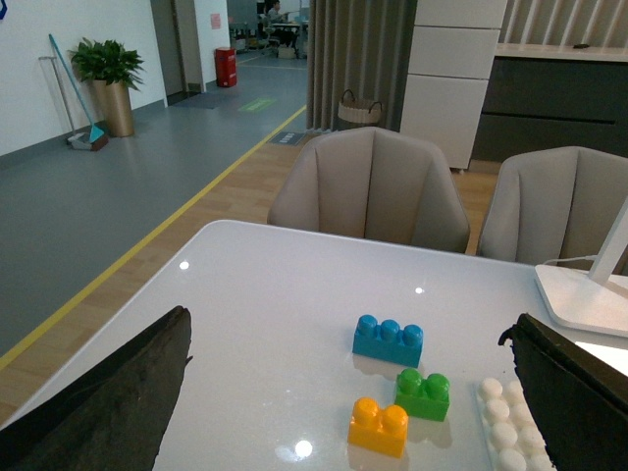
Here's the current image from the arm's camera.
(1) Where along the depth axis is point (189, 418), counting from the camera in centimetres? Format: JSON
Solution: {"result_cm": 48.4}
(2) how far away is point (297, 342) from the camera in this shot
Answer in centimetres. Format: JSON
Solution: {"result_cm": 60.0}
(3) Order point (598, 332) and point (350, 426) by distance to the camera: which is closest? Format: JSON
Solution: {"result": "point (350, 426)"}
